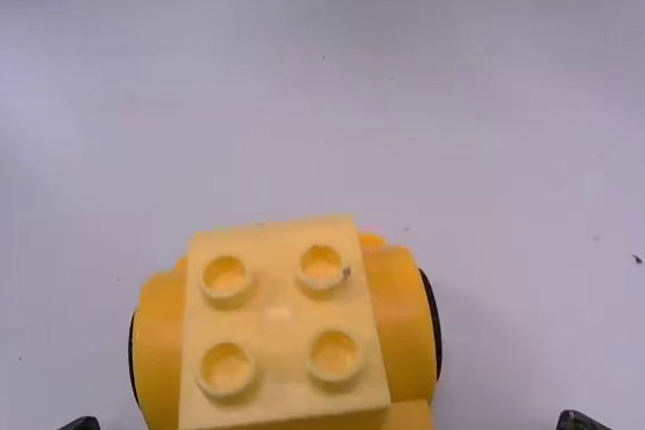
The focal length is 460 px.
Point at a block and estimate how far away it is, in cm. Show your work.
Pixel: (282, 372)
Edge pixels: (182, 347), (375, 325)
Size in pixels = sqrt((375 - 182)^2 + (347 - 325)^2) = 194 px
True size: about 3.1 cm
Distance from the camera = focal length * true size / size in pixels = 460 * 3.1 / 194 = 7.4 cm
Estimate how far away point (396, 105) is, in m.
0.16
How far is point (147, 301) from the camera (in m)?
0.09
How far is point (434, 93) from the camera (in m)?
0.17
